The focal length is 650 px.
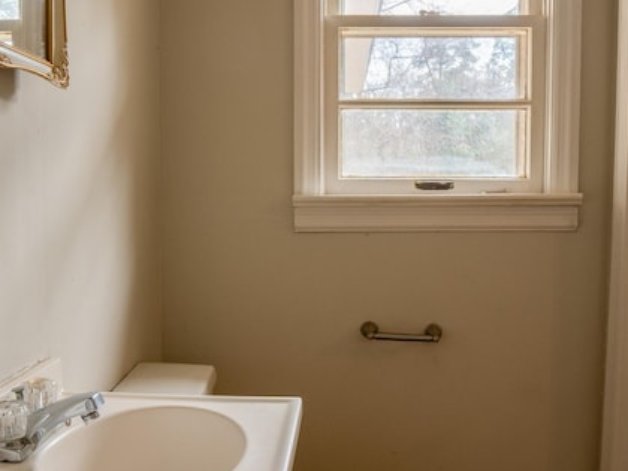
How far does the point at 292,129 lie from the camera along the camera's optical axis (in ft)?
5.95

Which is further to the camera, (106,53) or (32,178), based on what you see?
(106,53)

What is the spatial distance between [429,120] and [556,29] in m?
0.41

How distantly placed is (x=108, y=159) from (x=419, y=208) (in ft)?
2.73

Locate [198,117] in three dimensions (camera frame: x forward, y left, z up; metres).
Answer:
(1.81, 0.32, 0.33)

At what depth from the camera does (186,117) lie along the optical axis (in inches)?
71.3

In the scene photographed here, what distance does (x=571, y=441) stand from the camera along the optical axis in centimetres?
185

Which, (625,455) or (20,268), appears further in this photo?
(625,455)

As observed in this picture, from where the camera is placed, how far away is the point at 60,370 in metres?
1.14

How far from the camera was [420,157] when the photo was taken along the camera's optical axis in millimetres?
1886

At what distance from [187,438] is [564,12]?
4.85ft

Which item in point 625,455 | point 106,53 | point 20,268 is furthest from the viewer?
point 625,455

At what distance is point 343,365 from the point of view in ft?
6.03

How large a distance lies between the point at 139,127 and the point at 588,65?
1217 millimetres

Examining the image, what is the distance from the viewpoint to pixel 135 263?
1599mm

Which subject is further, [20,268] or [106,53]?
[106,53]

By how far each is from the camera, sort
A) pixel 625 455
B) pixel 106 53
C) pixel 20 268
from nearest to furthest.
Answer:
pixel 20 268 < pixel 106 53 < pixel 625 455

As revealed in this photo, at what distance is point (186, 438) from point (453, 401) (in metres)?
0.99

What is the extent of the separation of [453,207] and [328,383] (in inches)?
24.1

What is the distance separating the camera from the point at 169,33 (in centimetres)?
181

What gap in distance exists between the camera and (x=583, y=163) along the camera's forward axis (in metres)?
1.80

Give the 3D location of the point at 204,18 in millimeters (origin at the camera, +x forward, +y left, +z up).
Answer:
(1805, 304, 598)

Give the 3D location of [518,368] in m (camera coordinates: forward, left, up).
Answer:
(1.83, -0.58, -0.38)
